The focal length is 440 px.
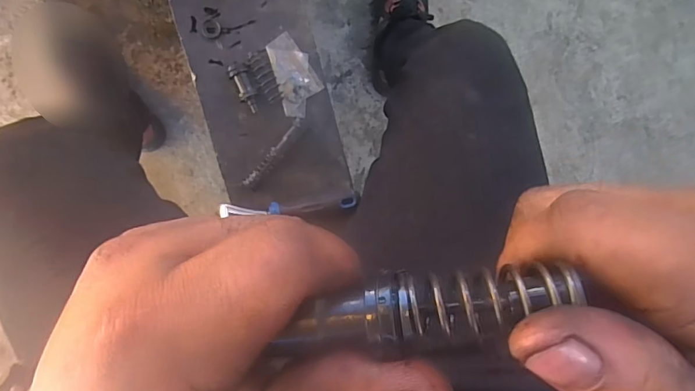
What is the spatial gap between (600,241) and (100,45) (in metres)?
1.02

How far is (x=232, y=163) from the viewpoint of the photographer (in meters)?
0.47

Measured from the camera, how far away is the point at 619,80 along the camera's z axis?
1.06m

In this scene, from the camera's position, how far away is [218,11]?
45.6 centimetres

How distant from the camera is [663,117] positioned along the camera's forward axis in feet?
3.53

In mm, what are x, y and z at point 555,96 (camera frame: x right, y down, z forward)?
(483, -229, 1022)

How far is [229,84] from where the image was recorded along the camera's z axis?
46.3 cm

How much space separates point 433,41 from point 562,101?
668 mm

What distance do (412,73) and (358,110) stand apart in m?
0.49

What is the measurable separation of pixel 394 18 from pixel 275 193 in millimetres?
549

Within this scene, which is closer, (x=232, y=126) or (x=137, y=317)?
(x=137, y=317)

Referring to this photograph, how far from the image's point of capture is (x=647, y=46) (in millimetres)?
1078

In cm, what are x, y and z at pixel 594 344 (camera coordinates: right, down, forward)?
(5.1, 3.1, 9.1)

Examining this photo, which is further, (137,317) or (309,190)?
(309,190)

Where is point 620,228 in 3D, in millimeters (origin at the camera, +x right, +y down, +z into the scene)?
(64, 8, 103)

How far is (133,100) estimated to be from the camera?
95.7 centimetres

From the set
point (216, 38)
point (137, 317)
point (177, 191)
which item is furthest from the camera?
point (177, 191)

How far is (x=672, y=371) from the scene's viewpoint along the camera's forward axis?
93 mm

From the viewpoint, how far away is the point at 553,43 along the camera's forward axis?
1.02 meters

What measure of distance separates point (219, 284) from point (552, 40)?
112.0 cm

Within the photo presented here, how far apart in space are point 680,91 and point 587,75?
0.26 meters

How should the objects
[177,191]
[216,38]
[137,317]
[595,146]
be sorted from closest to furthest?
[137,317] < [216,38] < [177,191] < [595,146]

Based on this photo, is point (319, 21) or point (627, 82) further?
point (627, 82)
